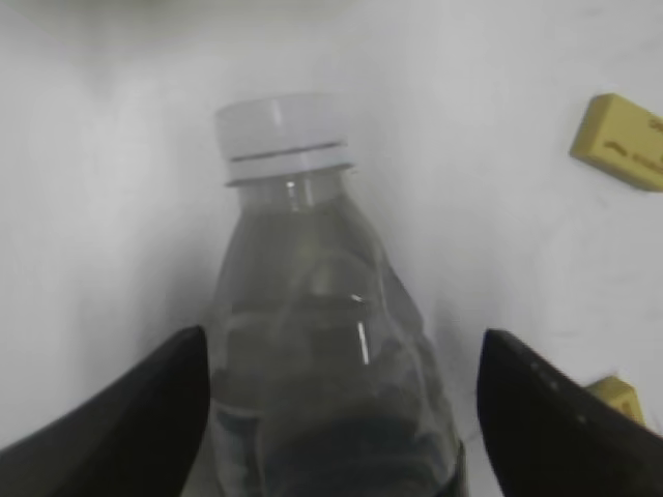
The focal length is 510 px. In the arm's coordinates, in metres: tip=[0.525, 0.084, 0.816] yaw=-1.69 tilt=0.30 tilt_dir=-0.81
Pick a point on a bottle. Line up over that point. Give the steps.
Bottle: pixel (303, 357)
Spot straight below the gripper: (314, 319)
Offset right in the image ≈ -0.008 m
Offset up in the image ≈ 0.000 m
Image right, in the arm's axes = (cos(yaw), sin(yaw)) = (cos(-1.69), sin(-1.69)) = (-0.119, -0.993)
Image up, in the arm's axes = (-sin(yaw), cos(yaw)) = (0.993, -0.119)
Move = offset right · image right + offset up · image up = -0.008 · (-0.119, -0.993) + 0.000 · (0.993, -0.119) = (0.001, 0.008) m
New position = tip + move = (0.525, 0.084) + (0.001, 0.008) = (0.526, 0.092) m
Length of the move = √(0.001² + 0.008²) = 0.008 m
Lined up already (within 0.02 m)? 0.008 < 0.02, so yes
